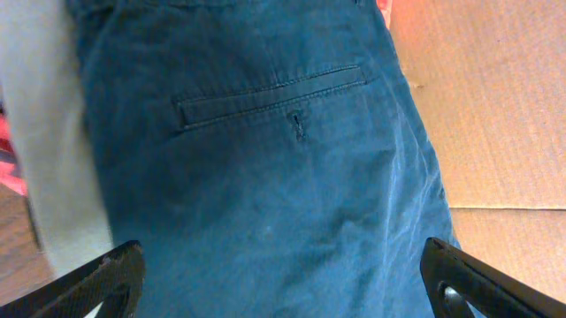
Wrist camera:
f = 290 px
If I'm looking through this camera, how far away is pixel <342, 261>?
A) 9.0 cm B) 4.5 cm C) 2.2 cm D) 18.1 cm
D
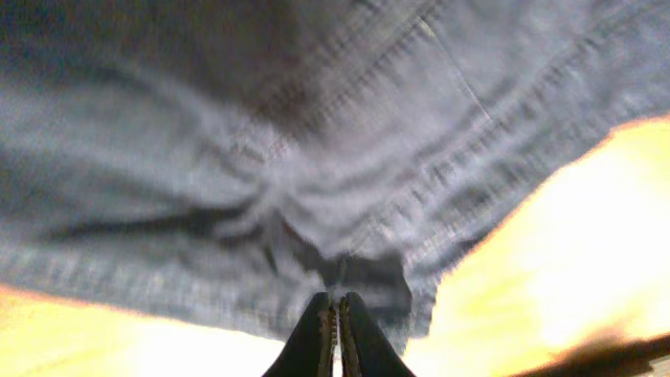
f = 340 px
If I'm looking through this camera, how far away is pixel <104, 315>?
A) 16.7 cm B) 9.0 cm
A
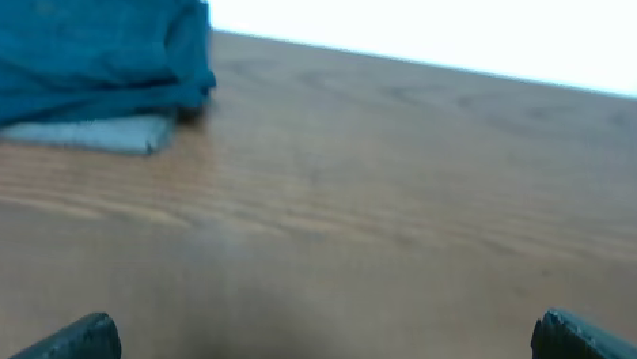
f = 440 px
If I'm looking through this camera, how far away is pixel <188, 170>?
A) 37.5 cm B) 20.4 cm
A
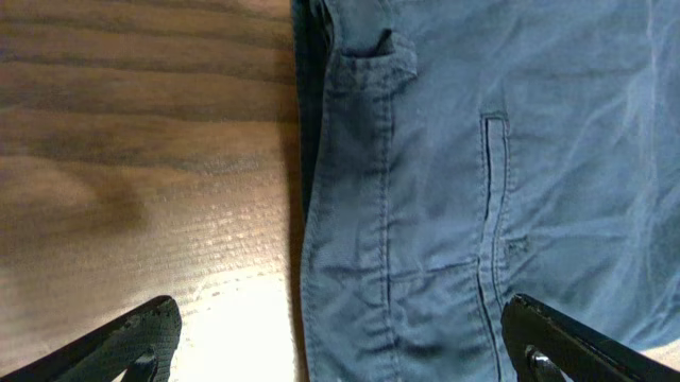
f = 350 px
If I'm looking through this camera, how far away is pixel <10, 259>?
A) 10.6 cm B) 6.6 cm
A
